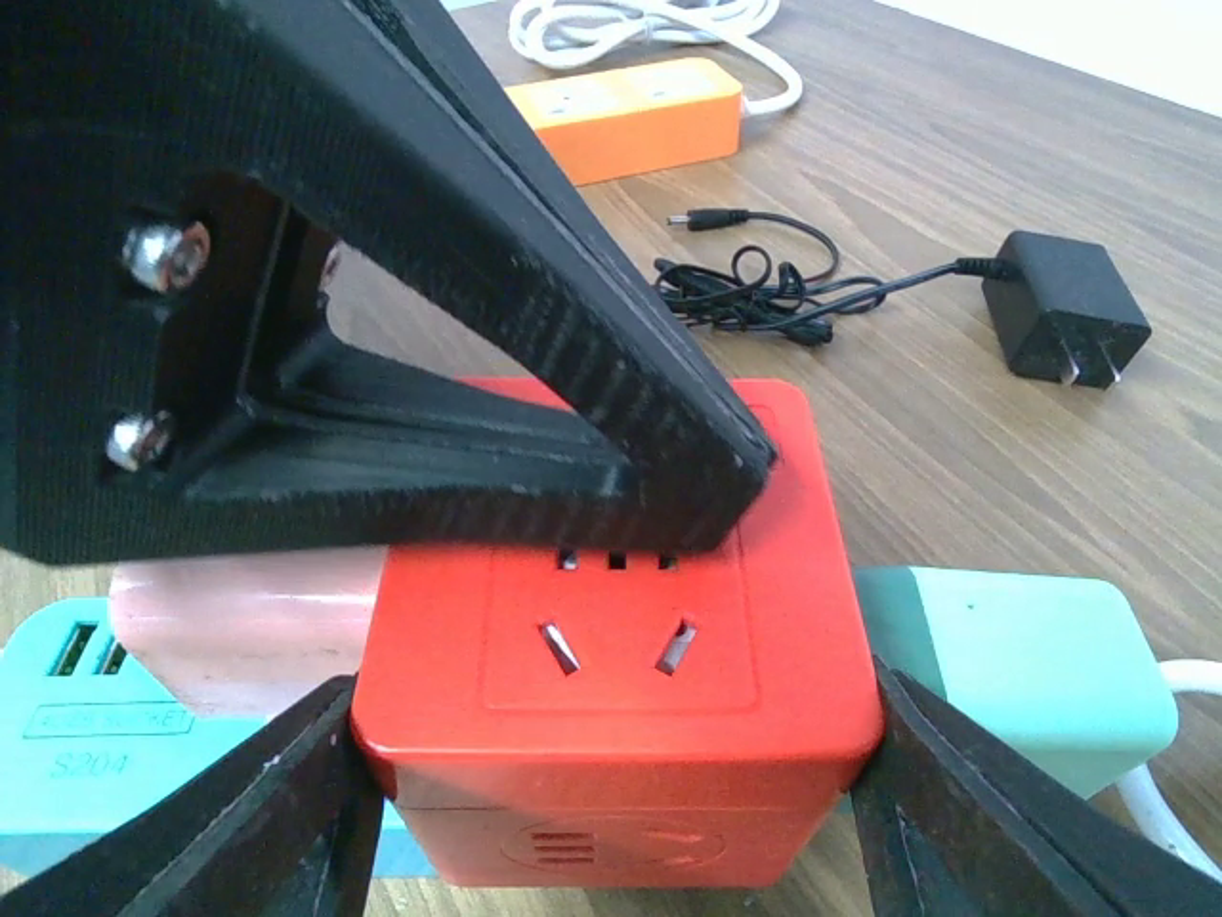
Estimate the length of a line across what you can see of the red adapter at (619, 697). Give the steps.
Physical span ≈ 6.0 cm
Edge pixels: (398, 806), (851, 584)
Apparent span = √((851 − 398)² + (806 − 584)²) = 504 px
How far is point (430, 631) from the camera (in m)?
0.086
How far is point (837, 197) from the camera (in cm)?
33.7
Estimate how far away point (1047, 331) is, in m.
0.232
